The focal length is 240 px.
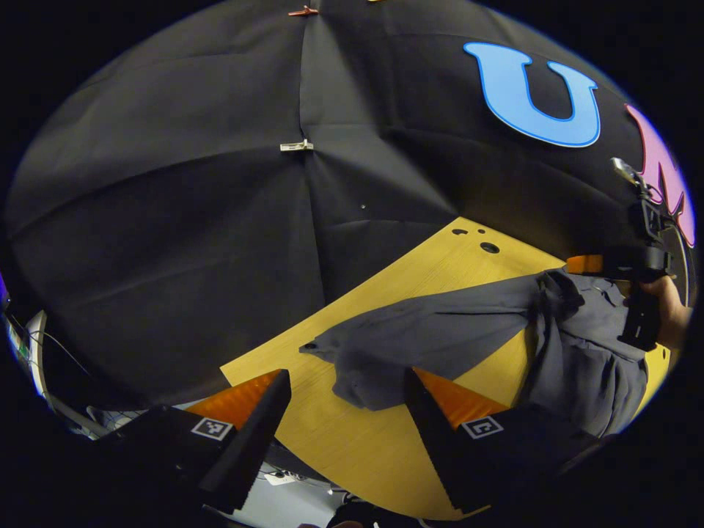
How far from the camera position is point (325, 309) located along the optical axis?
360mm

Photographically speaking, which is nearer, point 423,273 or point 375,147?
point 423,273

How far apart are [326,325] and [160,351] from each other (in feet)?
2.123

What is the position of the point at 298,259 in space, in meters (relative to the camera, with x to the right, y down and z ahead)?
(-0.165, -0.014, 0.705)

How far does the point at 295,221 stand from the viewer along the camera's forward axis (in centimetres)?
65.1

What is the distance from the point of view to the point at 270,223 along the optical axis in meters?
0.611

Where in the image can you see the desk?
[353, 447]

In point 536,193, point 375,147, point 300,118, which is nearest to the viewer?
point 536,193

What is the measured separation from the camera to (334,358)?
0.865 feet

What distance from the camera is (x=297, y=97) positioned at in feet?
1.567

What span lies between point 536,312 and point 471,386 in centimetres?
20.2

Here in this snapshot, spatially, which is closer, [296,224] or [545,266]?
[545,266]

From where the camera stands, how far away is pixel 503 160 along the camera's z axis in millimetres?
438

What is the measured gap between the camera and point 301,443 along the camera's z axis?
173 millimetres

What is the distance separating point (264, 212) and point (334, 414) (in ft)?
1.835

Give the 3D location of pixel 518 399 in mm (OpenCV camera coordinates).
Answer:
(221, 198, 198)

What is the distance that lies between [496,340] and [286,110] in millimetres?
742

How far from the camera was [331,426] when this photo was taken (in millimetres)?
194

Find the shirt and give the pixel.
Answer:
(581, 359)
